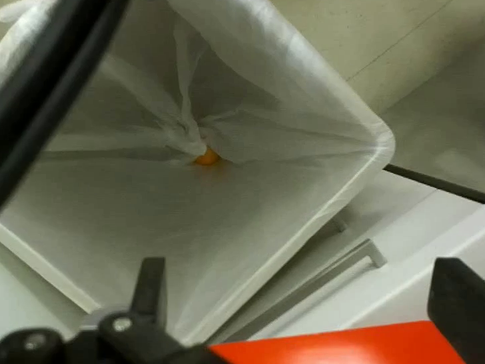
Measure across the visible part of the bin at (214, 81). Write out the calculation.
True size ~ 42.0 cm
Edges: (57, 287), (302, 37)
Size in the image = sqrt((302 - 57)**2 + (287 - 37)**2) = 350 px
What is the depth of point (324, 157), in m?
0.66
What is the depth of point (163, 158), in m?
1.06
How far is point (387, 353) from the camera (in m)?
0.34
